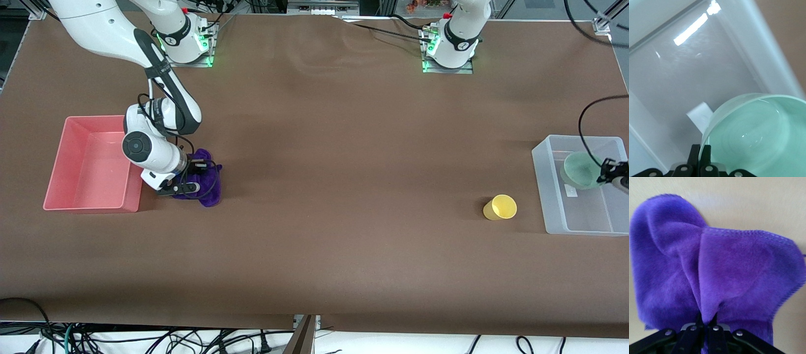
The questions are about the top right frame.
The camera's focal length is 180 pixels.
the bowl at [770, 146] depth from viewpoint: 20.2 cm
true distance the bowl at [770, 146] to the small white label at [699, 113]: 11.7 cm
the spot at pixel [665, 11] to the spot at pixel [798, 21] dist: 18.2 cm
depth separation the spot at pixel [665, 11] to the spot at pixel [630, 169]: 4.1 cm
